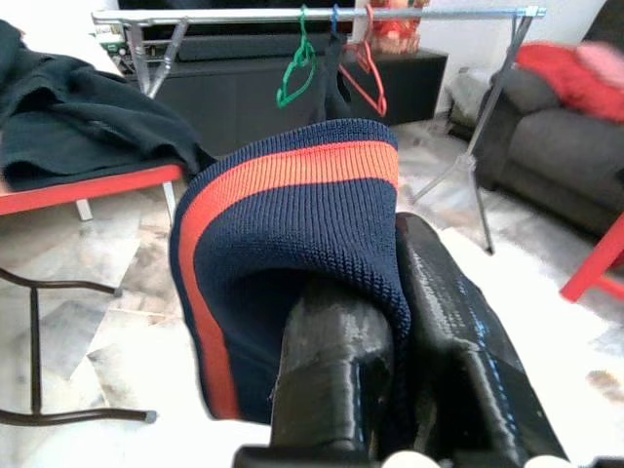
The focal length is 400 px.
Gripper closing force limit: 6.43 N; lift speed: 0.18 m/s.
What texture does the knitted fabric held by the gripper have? Fine ribbing
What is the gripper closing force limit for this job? 6.43 N
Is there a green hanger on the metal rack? Yes, there is.
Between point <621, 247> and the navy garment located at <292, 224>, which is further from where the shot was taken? Point <621, 247>
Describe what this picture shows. A black gripper holds up a navy knitted fabric piece with an orange stripe in a room with a metal clothes rack, hangers, a dark sofa and dark clothing on a red seat.
